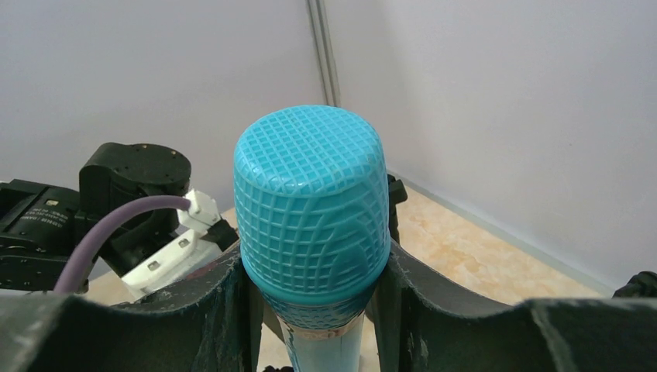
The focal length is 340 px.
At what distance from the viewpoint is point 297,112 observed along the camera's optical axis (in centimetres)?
8.8

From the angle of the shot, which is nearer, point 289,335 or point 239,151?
point 239,151

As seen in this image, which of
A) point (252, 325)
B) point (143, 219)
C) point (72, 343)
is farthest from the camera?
point (143, 219)

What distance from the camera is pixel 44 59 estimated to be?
1.747 ft

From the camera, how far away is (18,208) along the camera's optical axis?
24.9cm

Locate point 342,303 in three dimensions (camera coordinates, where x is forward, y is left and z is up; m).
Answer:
(0.093, -0.004, -0.032)

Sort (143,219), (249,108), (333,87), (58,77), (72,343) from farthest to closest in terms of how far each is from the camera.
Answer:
(333,87)
(249,108)
(58,77)
(143,219)
(72,343)

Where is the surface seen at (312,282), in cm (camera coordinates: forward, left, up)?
(8.5, 0.4, -2.4)

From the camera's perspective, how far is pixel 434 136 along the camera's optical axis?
2.129ft

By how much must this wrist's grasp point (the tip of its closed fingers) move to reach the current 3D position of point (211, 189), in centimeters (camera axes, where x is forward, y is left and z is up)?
(64.0, 27.3, 1.8)

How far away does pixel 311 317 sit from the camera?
3.81 inches

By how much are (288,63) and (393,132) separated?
0.288m

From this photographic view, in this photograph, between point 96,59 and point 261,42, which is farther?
point 261,42

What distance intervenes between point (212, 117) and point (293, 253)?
707 millimetres

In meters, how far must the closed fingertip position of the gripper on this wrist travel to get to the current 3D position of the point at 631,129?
0.433

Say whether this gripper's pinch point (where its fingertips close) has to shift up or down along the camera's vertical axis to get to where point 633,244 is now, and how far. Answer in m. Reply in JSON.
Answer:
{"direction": "down", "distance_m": 0.054}

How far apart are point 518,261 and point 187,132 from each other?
67.1 centimetres

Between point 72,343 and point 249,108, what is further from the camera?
point 249,108

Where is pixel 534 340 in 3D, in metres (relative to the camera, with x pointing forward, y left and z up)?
(0.037, -0.023, -0.017)

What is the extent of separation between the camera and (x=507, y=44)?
453 mm

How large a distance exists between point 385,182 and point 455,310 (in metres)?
0.035

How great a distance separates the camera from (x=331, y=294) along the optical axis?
0.290 ft

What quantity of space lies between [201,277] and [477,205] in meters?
0.636

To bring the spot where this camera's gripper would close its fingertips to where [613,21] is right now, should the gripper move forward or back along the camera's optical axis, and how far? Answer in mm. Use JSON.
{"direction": "forward", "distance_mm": 204}

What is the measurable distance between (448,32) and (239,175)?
54.4 cm

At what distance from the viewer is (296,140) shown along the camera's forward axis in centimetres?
8.0

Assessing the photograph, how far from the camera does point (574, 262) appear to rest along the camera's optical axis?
20.52 inches
